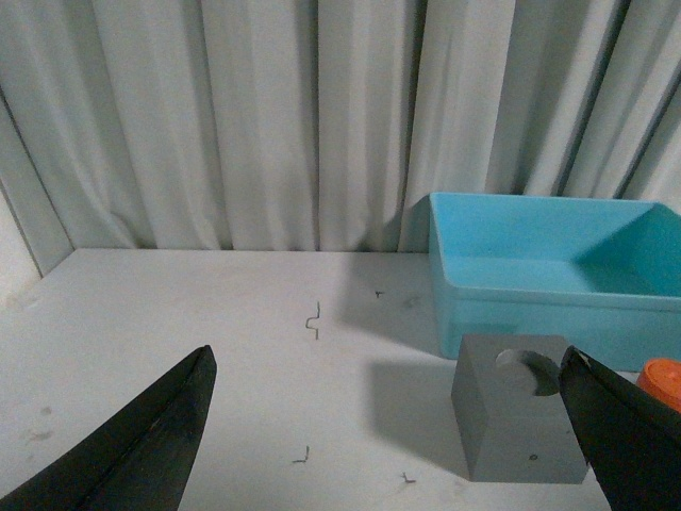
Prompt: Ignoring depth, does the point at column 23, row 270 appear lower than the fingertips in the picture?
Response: no

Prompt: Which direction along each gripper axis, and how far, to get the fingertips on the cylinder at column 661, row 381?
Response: 24.2 cm right, 17.5 cm down and 15.9 cm forward

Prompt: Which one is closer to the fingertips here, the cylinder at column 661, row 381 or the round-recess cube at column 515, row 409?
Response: the round-recess cube

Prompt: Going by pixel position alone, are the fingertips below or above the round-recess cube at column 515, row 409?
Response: above

